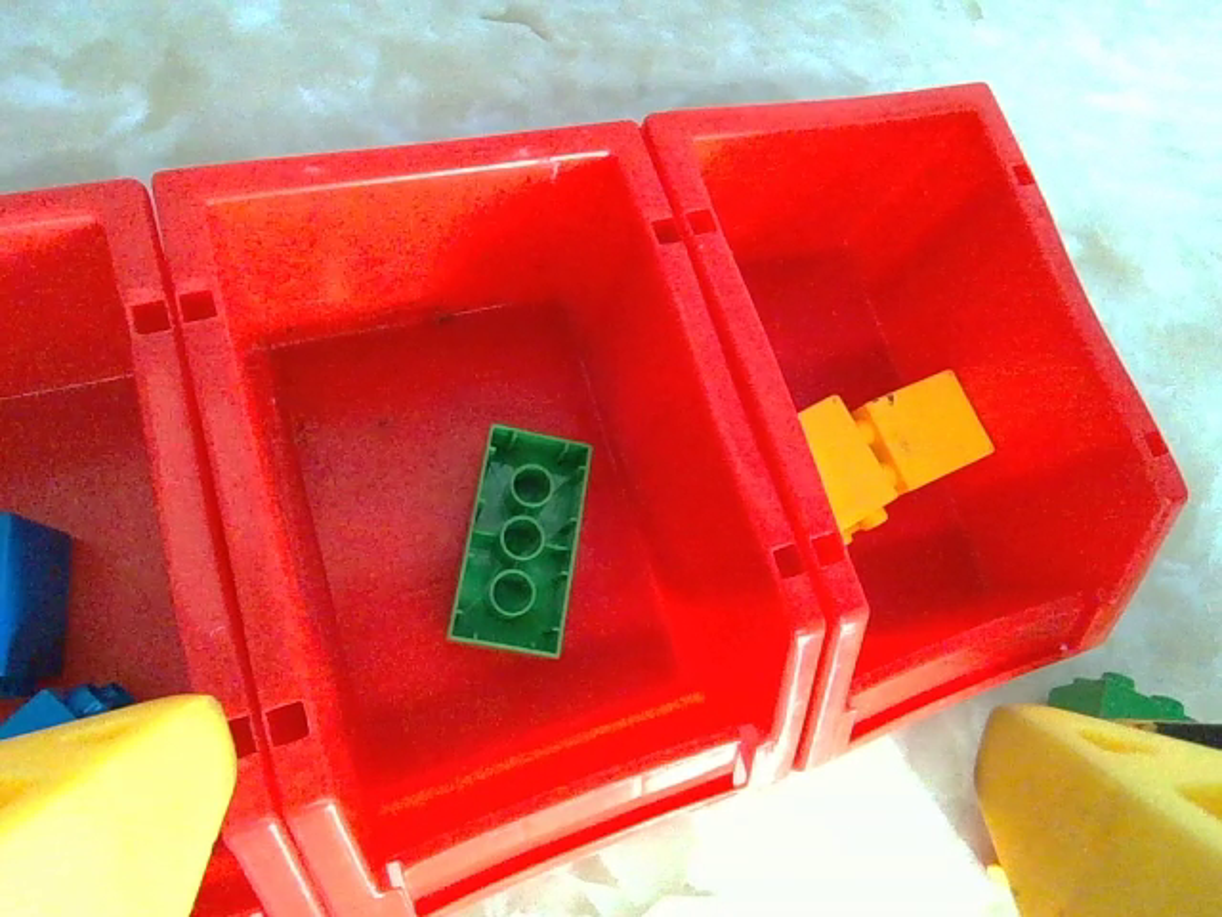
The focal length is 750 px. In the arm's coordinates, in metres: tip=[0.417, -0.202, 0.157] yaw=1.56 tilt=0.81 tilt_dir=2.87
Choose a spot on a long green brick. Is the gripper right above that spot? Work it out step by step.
Long green brick: pixel (520, 539)
Spot straight below the gripper: (478, 723)
Gap right in the image ≈ 0.007 m
Gap up in the image ≈ 0.052 m
Image right, in the arm's axes = (cos(yaw), sin(yaw)) = (cos(1.56), sin(1.56)) = (0.011, 1.000)
Image up, in the arm's axes = (-sin(yaw), cos(yaw)) = (-1.000, 0.011)
Move = gap right × image right + gap up × image up = 0.007 × (0.011, 1.000) + 0.052 × (-1.000, 0.011) = (-0.052, 0.008) m
New position = tip + move = (0.417, -0.202) + (-0.052, 0.008) = (0.365, -0.194) m
Length of the move = √((-0.052)² + 0.008²) = 0.053 m
Lined up (within 0.02 m)? 0.053 ≥ 0.02, so no
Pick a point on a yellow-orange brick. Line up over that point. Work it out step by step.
Yellow-orange brick: pixel (890, 449)
Spot straight below the gripper: (478, 723)
Gap right in the image ≈ 0.123 m
Gap up in the image ≈ 0.084 m
Image right, in the arm's axes = (cos(yaw), sin(yaw)) = (cos(1.56), sin(1.56)) = (0.011, 1.000)
Image up, in the arm's axes = (-sin(yaw), cos(yaw)) = (-1.000, 0.011)
Move = gap right × image right + gap up × image up = 0.123 × (0.011, 1.000) + 0.084 × (-1.000, 0.011) = (-0.083, 0.124) m
New position = tip + move = (0.417, -0.202) + (-0.083, 0.124) = (0.334, -0.078) m
Length of the move = √((-0.083)² + 0.124²) = 0.149 m
Lined up to begin with (within 0.02 m)? 0.149 ≥ 0.02, so no
